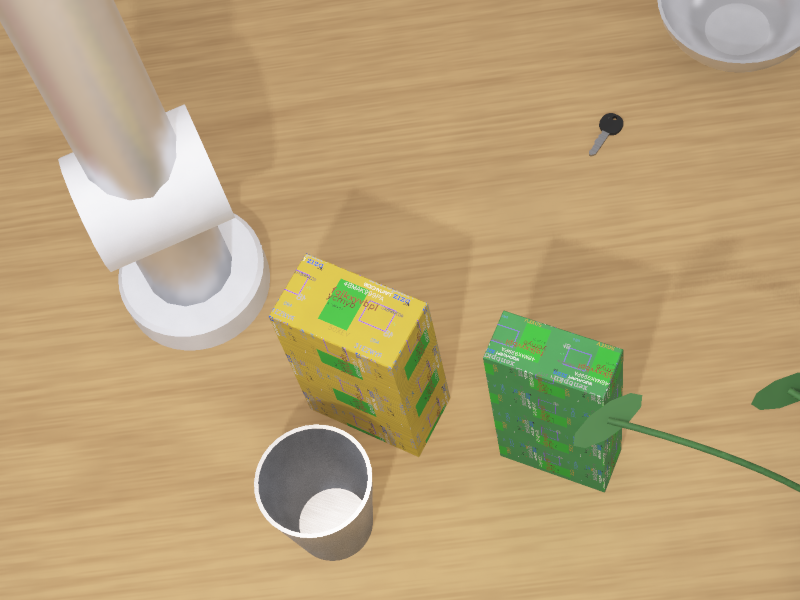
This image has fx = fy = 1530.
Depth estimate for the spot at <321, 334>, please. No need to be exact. Maybe 1.07 m.
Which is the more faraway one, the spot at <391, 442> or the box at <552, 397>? The spot at <391, 442> is more distant.
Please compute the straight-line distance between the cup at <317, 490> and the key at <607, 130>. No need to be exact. It's about 0.40 m.
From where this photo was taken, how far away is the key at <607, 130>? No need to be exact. Its depth is about 1.31 m.
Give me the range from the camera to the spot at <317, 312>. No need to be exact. 1.07 m, roughly.
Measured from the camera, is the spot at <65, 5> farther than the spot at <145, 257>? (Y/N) N
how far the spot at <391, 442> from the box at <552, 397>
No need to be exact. I get 0.20 m.
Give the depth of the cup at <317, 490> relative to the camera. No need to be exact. Maybe 1.19 m.
